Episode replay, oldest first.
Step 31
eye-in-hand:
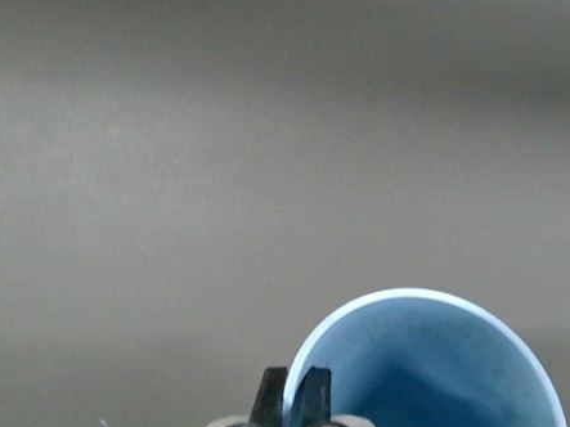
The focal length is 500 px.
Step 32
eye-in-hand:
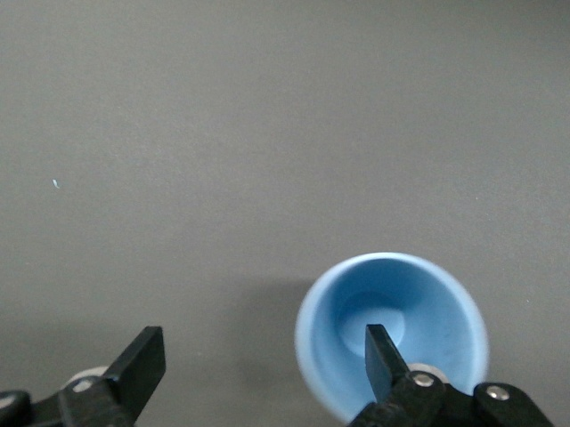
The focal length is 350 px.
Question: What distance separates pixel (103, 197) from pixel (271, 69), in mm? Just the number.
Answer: 171

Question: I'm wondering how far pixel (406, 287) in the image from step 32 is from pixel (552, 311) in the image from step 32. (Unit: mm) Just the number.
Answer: 128

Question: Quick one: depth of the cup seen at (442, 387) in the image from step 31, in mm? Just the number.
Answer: 182

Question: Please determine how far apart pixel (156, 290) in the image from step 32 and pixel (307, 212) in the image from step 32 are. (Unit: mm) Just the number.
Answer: 130

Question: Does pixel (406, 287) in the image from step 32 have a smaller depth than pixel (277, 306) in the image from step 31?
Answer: yes

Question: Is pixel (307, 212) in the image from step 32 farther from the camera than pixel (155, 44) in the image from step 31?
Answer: no

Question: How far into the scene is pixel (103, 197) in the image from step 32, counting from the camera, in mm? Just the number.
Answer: 273

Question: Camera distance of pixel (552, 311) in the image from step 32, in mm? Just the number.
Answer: 254

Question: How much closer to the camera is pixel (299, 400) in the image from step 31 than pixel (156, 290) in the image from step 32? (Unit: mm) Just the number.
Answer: 115

